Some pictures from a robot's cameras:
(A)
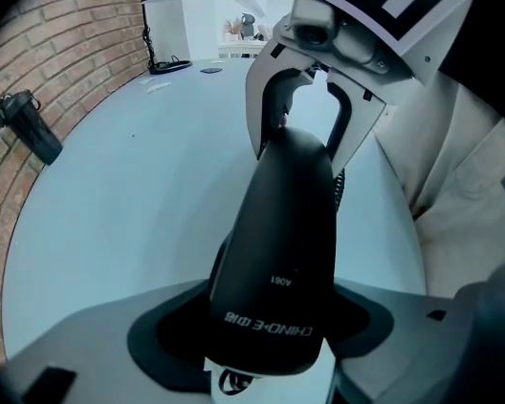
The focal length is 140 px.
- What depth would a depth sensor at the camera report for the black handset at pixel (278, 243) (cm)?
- Approximately 9 centimetres.
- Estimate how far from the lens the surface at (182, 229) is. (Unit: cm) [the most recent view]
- Approximately 12 centimetres.
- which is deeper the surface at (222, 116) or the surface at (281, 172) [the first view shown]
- The surface at (222, 116).
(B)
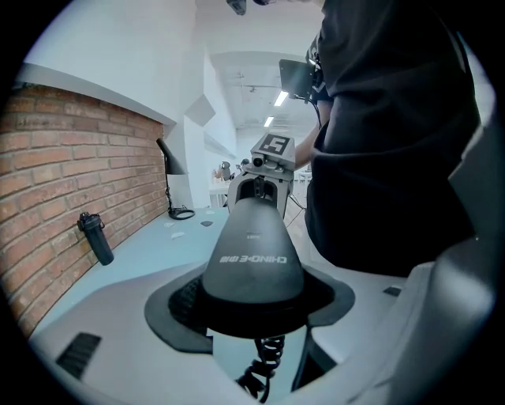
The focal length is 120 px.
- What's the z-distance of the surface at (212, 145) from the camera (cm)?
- Approximately 196 centimetres.
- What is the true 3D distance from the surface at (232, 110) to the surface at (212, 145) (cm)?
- Approximately 243 centimetres.
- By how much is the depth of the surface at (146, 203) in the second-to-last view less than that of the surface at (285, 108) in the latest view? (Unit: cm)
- 300 centimetres.
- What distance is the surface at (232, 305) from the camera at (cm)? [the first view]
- Approximately 7 centimetres.
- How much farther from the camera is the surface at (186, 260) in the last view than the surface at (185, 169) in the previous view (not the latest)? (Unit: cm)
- 20 centimetres.
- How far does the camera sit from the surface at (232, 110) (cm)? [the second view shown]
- Approximately 334 centimetres.
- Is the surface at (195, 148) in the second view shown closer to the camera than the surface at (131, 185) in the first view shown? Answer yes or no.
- No.
